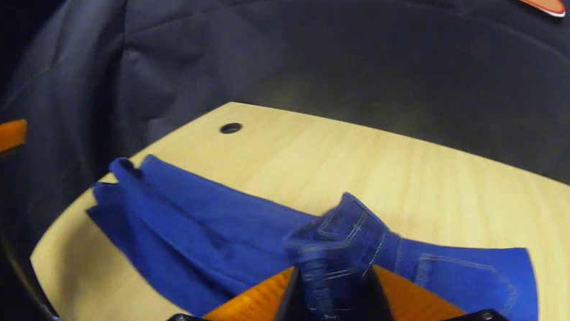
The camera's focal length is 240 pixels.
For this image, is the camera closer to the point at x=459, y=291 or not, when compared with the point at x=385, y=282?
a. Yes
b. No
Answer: b. No
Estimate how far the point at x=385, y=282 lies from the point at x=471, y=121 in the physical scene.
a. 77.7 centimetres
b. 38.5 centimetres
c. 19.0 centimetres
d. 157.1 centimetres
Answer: b. 38.5 centimetres
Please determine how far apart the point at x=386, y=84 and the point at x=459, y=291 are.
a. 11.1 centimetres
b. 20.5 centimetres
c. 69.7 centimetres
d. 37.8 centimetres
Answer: d. 37.8 centimetres
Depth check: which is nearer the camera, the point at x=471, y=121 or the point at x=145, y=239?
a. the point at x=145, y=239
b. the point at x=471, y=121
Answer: a. the point at x=145, y=239
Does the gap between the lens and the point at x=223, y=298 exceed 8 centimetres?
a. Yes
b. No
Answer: a. Yes
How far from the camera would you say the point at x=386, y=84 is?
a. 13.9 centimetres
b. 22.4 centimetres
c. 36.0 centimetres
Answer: c. 36.0 centimetres
